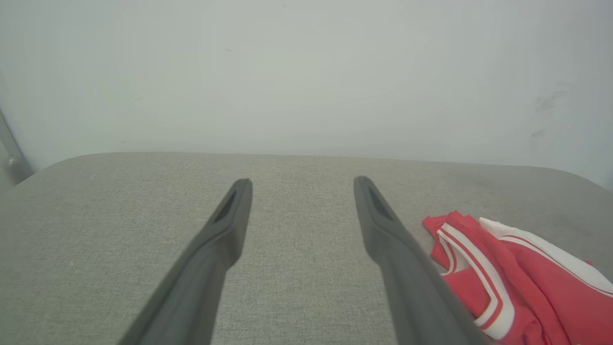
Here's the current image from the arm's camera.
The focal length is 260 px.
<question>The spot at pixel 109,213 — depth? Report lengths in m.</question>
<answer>0.315 metres</answer>
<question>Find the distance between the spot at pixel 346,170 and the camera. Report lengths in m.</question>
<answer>0.447 metres</answer>
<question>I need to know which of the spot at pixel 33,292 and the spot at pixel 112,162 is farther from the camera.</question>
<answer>the spot at pixel 112,162</answer>
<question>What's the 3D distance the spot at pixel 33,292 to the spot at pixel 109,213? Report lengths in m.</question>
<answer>0.107 metres</answer>
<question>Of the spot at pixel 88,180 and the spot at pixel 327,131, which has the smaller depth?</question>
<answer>the spot at pixel 88,180</answer>
